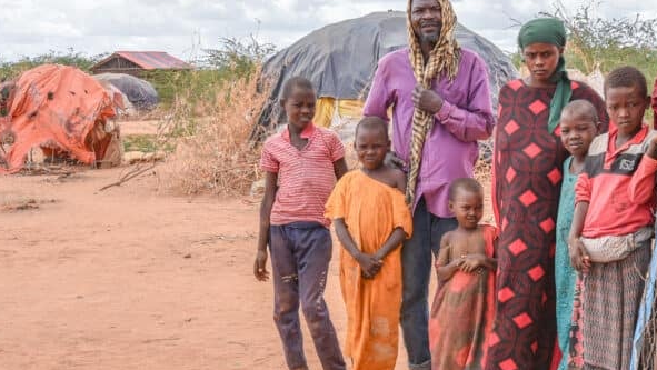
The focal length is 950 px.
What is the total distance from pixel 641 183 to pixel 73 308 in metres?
4.63

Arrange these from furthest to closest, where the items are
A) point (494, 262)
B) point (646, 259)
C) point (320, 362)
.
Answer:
point (320, 362) → point (494, 262) → point (646, 259)

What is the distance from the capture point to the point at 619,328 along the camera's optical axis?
3584mm

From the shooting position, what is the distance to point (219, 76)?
583 inches

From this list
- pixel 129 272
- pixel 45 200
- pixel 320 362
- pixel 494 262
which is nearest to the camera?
pixel 494 262

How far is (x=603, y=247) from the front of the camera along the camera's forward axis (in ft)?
11.7

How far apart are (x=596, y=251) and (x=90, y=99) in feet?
43.1

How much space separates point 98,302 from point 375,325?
323cm

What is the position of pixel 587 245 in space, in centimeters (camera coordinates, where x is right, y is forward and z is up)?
(100, 361, -23)

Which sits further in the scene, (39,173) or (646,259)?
(39,173)

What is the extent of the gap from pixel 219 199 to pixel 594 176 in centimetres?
895

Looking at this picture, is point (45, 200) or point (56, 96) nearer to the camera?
point (45, 200)

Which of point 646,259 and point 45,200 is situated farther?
point 45,200

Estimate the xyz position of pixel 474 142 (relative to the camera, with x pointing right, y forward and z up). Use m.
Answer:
(0.70, 4.54, 0.20)

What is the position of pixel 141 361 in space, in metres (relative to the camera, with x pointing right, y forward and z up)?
(-1.06, 5.60, -1.01)

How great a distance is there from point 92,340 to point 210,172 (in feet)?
21.8

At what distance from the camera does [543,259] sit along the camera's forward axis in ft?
13.2

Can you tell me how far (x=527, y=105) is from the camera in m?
4.00

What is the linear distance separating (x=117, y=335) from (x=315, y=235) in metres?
2.18

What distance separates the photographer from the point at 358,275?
4.49 m

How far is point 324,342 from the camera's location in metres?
4.68

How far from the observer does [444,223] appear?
4.49 metres

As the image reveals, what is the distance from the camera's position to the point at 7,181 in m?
14.7
